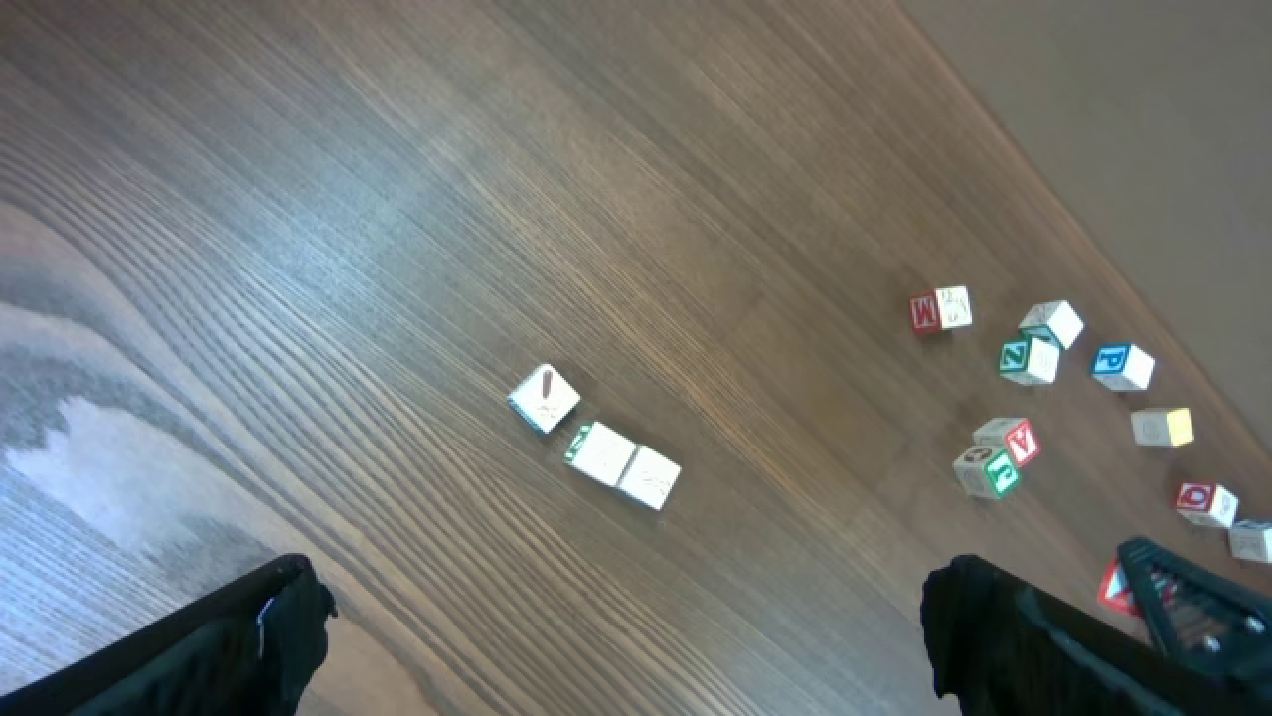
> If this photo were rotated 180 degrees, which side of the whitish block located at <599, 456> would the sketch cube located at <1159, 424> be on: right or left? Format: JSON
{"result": "left"}
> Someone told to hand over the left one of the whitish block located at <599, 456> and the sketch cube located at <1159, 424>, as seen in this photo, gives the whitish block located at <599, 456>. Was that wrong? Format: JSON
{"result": "no"}
